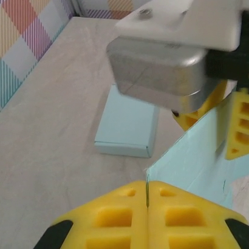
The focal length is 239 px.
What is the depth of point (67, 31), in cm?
74.7
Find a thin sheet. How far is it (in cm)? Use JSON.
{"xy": [198, 158], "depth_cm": 14.5}
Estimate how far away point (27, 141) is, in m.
0.515
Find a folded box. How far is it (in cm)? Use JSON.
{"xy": [128, 122], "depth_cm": 46.5}
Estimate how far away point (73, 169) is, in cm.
46.3
